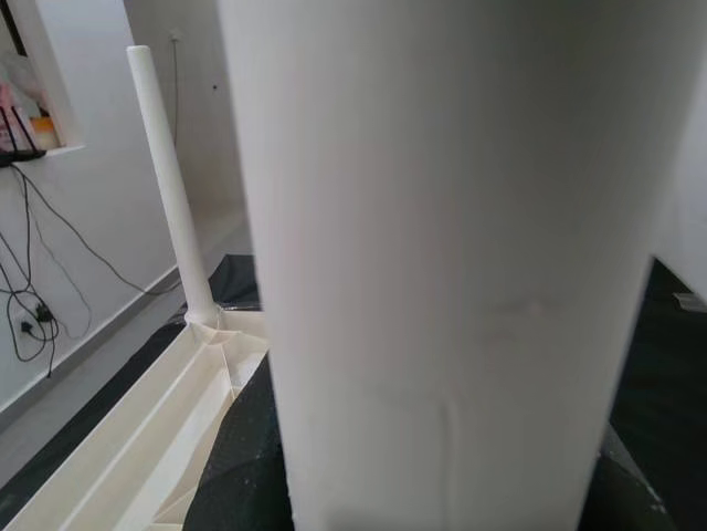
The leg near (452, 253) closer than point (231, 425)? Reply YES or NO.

YES

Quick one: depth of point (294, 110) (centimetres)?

roughly 5.4 centimetres

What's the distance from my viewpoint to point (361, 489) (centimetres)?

roughly 7.1 centimetres

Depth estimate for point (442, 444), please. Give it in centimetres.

roughly 6.7 centimetres

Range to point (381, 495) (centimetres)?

roughly 7.1 centimetres

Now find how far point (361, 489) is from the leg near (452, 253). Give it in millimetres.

roughly 42 millimetres

